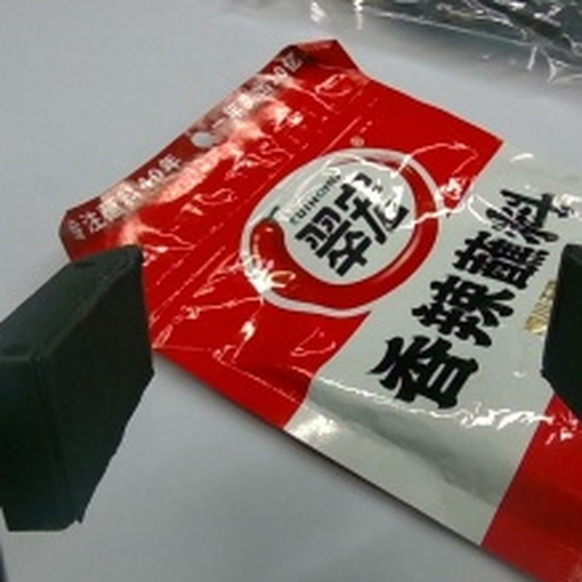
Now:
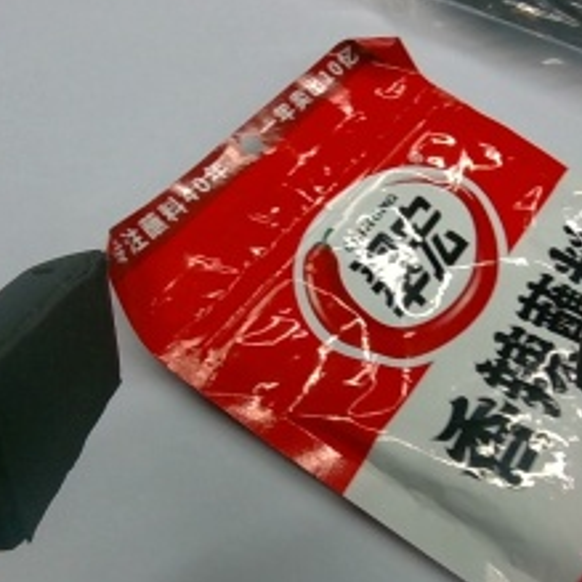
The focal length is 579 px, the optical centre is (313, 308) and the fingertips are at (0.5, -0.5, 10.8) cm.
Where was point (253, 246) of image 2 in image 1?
[204, 224]
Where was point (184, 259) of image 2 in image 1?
[140, 236]
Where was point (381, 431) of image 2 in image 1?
[318, 371]
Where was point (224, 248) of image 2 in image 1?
[176, 226]
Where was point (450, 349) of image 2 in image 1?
[388, 299]
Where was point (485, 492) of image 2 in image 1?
[415, 415]
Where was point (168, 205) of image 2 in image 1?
[125, 193]
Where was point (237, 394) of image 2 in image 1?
[190, 348]
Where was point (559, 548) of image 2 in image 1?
[487, 459]
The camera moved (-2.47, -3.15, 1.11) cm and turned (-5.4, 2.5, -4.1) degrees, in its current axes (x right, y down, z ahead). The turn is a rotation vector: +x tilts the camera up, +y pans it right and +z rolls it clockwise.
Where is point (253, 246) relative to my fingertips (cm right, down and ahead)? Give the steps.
In image 1: (204, 224)
Lens distortion: small
Corrected for the turn = (204, 224) rotated by (5.4, -2.5, 4.1) degrees = (184, 158)
Parallax in y = 158 - 246 = -88 px
Pixels from centre = 158 - 308 = -150 px
Depth = (focal length × move down - pixels from centre × move ahead) / parallax = (579 × (-3.15) - (-150) × 1.11) / (-88) = (-1823.85 - (-166.5)) / (-88) = -1657.35 / (-88) = 18.8 cm
Right of the camera = (x - centre x) × depth / focal length = (253 - 313) × 18.8 / 579 = -1.9 cm
Down from the camera = (y - centre y) × depth / focal length = (246 - 308) × 18.8 / 579 = -2.0 cm
Offset = (right, down, depth) - fingertips = (-1.9, -2.0, 18.8) - (0.5, -0.5, 10.8) = (-2.4, -1.5, 8.0) cm
Between the fingers? no
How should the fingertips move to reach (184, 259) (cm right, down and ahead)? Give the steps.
In image 1: (140, 236)
Lens distortion: small
Corrected for the turn = (140, 236) rotated by (5.4, -2.5, 4.1) degrees = (117, 165)
Parallax in y = 165 - 259 = -94 px
Pixels from centre = 165 - 308 = -143 px
Depth = (focal length × move down - pixels from centre × move ahead) / parallax = (579 × (-3.15) - (-143) × 1.11) / (-94) = (-1823.85 - (-158.73)) / (-94) = -1665.12 / (-94) = 17.7 cm
Right of the camera = (x - centre x) × depth / focal length = (184 - 313) × 17.7 / 579 = -3.9 cm
Down from the camera = (y - centre y) × depth / focal length = (259 - 308) × 17.7 / 579 = -1.5 cm
Offset = (right, down, depth) - fingertips = (-3.9, -1.5, 17.7) - (0.5, -0.5, 10.8) = (-4.4, -1.0, 6.9) cm
Between the fingers? no
